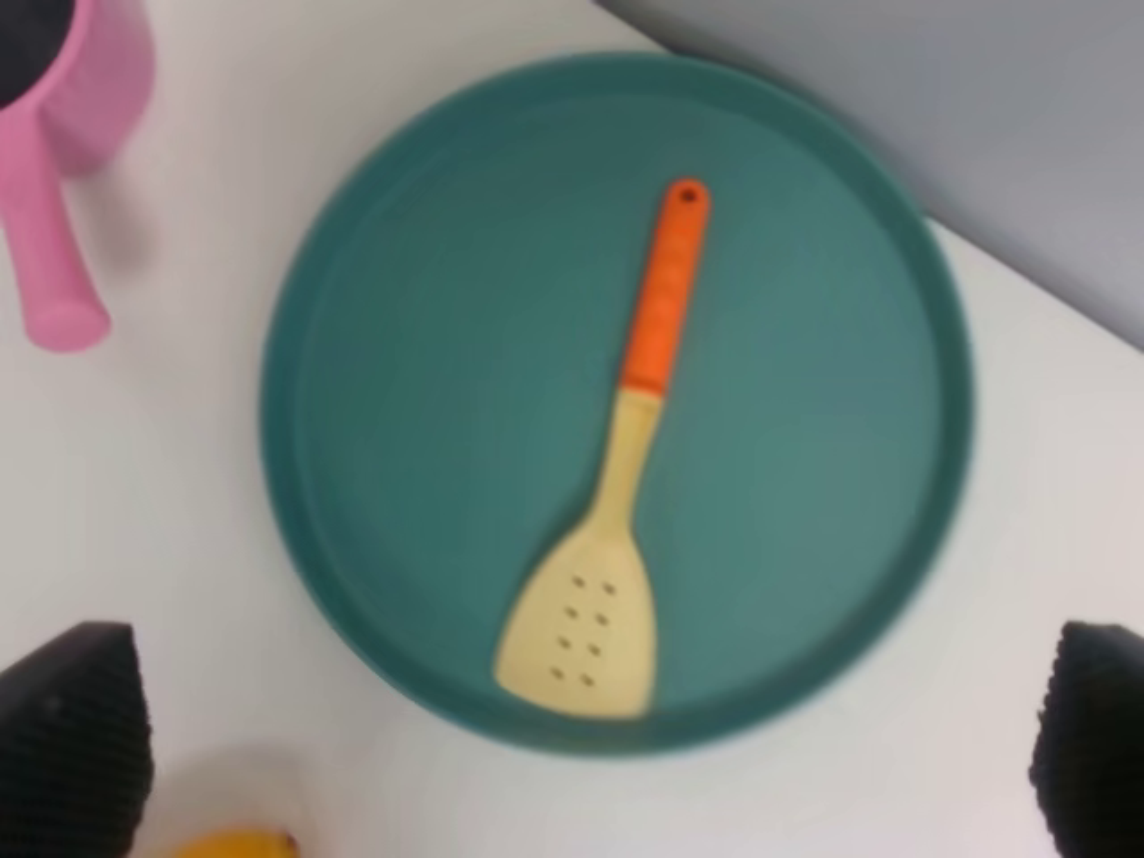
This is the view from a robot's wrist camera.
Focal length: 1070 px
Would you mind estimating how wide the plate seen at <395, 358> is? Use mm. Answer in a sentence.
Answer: The width of the plate seen at <395, 358> is 222 mm.
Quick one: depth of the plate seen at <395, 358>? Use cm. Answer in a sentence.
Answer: Looking through the camera, the plate seen at <395, 358> is about 36 cm away.
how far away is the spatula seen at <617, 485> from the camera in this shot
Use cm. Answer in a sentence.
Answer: The depth of the spatula seen at <617, 485> is 34 cm.
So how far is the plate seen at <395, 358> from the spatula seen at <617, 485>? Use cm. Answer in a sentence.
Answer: The segment joining the plate seen at <395, 358> and the spatula seen at <617, 485> has a length of 8 cm.
